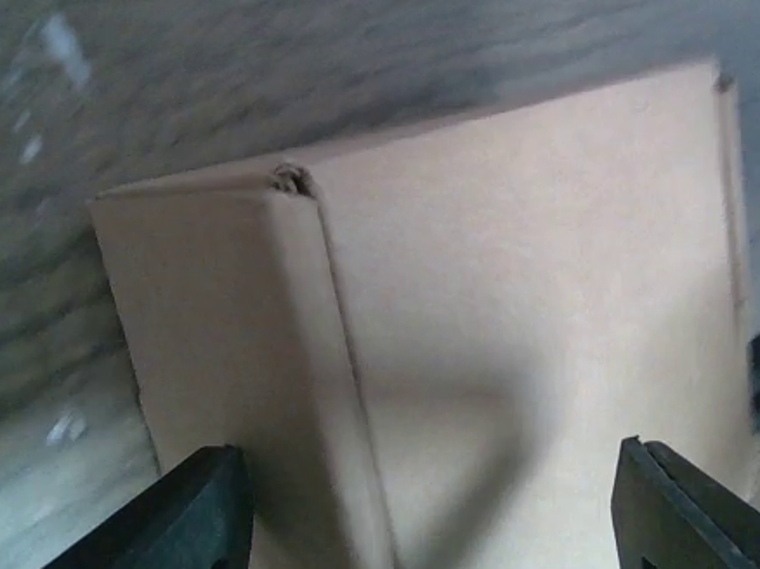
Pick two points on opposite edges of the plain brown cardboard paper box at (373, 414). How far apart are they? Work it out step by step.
True span: about 12.6 cm
Endpoints: (159, 460), (745, 335)
Span in the image = sqrt((745 - 159)^2 + (460 - 335)^2) = 599 px
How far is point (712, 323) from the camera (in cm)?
14.5
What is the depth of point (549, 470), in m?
0.11
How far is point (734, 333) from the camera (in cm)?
15.3
